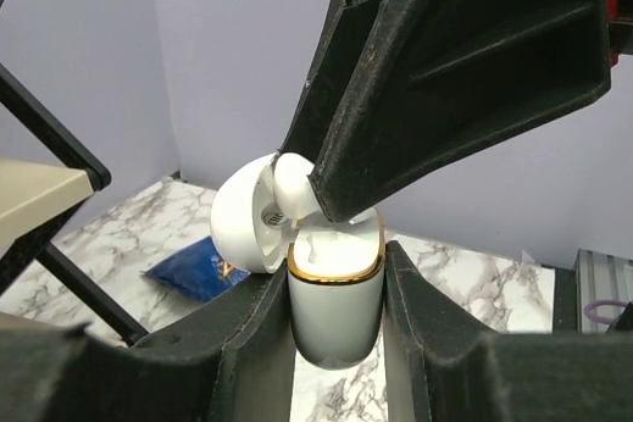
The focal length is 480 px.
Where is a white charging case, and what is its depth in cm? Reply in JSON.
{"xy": [267, 217], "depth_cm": 11.0}
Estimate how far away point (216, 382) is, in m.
0.063
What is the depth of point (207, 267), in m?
0.598
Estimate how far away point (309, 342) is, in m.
0.108
